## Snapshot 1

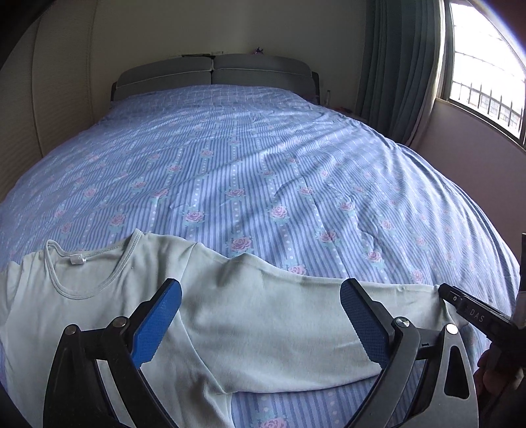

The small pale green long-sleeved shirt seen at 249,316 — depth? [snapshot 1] It's 15.2 centimeters away.
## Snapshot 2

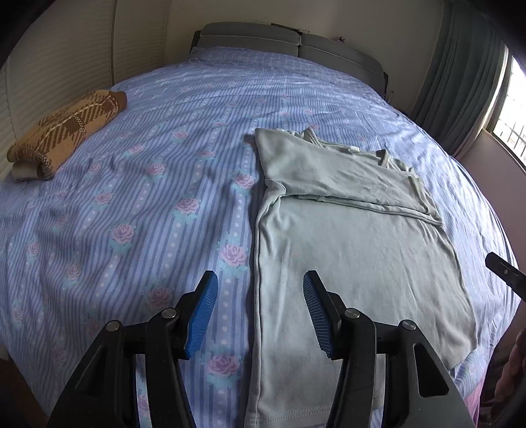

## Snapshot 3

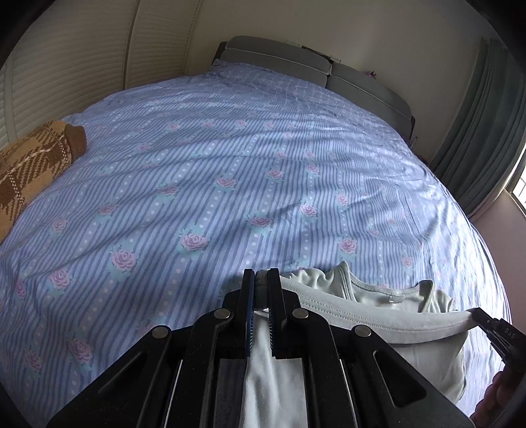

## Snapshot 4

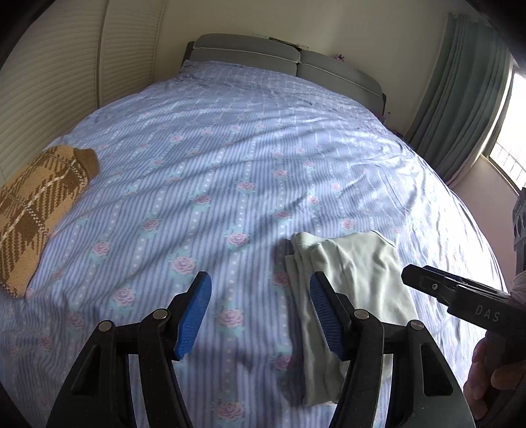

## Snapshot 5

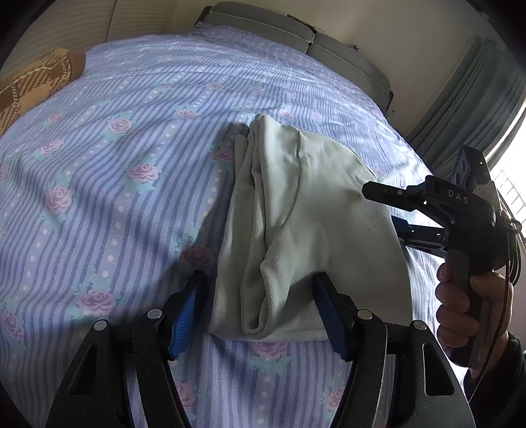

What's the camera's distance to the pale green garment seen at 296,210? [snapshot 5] That's 12.5 centimeters.
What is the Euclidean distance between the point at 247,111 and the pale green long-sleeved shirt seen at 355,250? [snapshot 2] Somewhere around 29.4 centimeters.
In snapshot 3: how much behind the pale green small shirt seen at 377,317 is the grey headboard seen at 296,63 My estimate is 109.8 centimeters.
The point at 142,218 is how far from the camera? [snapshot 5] Depth: 9.8 centimeters.
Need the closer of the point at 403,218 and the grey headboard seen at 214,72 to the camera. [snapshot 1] The point at 403,218 is nearer.
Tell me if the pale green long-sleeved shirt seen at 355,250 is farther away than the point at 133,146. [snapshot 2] No.
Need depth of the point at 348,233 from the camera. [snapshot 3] 22.9 centimeters, roughly.
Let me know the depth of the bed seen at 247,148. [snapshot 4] That's 35.1 centimeters.
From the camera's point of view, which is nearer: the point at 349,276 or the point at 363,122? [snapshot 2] the point at 349,276
